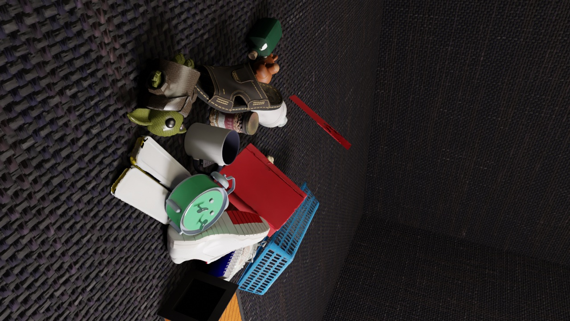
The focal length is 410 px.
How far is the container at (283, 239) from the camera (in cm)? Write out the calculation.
Edges: (315, 196), (249, 292)
Actual size across the view ≈ 37.8 cm
Size in the image = √((315 − 249)² + (292 − 196)²) = 116 px
Distance = focal length × actual size ÷ size in the image = 410 × 37.8 ÷ 116 = 133.6 cm
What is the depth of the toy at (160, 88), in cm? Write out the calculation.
Edges: (190, 58), (150, 132)
Actual size across the view ≈ 15.5 cm
Size in the image = √((190 − 150)² + (132 − 58)²) = 84 px
Distance = focal length × actual size ÷ size in the image = 410 × 15.5 ÷ 84 = 75.7 cm
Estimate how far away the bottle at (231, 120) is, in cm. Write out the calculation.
Edges: (209, 120), (258, 123)
Actual size across the view ≈ 11.9 cm
Size in the image = √((258 − 209)² + (123 − 120)²) = 49 px
Distance = focal length × actual size ÷ size in the image = 410 × 11.9 ÷ 49 = 99.6 cm
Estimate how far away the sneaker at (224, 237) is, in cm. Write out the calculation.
Edges: (167, 250), (267, 224)
Actual size across the view ≈ 24.2 cm
Size in the image = √((267 − 167)² + (250 − 224)²) = 103 px
Distance = focal length × actual size ÷ size in the image = 410 × 24.2 ÷ 103 = 96.3 cm
